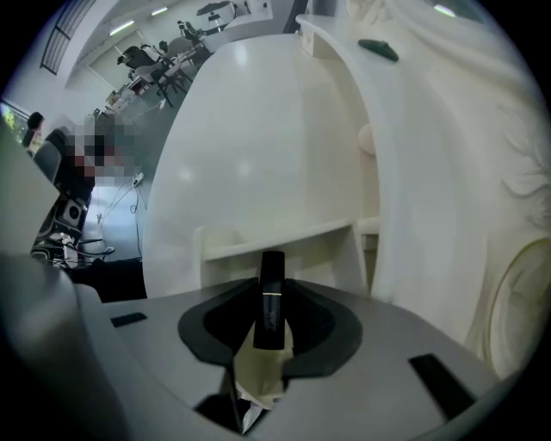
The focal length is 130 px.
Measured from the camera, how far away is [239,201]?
152 millimetres

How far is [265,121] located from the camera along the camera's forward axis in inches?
6.56

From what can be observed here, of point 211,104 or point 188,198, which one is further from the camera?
point 211,104

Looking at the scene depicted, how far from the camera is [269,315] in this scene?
8.6 centimetres

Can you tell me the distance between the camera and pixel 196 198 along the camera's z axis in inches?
6.25

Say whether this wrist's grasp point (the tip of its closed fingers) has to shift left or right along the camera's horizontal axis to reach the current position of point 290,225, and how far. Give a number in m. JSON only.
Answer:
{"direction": "right", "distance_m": 0.027}

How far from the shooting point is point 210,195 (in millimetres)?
157

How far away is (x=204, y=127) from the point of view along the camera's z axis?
17.8 centimetres

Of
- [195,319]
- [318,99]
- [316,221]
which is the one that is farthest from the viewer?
[318,99]

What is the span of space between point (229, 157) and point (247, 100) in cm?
12.3

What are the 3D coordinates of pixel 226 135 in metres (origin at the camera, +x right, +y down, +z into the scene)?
(-0.069, -0.120, 0.169)

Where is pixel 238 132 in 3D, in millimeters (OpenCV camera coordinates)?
(-50, -123, 168)

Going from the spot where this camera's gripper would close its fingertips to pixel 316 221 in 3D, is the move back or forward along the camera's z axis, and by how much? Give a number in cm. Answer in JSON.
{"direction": "forward", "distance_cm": 3.5}

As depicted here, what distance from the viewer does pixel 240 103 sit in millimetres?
178

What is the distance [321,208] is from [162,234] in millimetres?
224

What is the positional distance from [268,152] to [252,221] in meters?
0.091

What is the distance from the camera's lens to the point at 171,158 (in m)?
0.176

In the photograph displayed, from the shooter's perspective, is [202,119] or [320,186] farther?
[202,119]

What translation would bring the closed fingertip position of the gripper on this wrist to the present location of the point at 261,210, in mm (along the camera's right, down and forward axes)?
(-6, -59, 42)

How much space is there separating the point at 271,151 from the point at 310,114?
0.305ft

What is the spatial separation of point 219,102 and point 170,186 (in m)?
0.179

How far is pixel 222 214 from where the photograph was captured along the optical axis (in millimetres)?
152

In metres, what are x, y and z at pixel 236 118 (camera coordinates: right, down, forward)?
(-0.058, -0.155, 0.173)

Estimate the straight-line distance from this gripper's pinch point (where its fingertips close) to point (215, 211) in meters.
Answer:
0.099

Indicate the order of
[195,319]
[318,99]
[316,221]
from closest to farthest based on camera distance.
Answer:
1. [195,319]
2. [316,221]
3. [318,99]

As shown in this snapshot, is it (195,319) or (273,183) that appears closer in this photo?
(195,319)
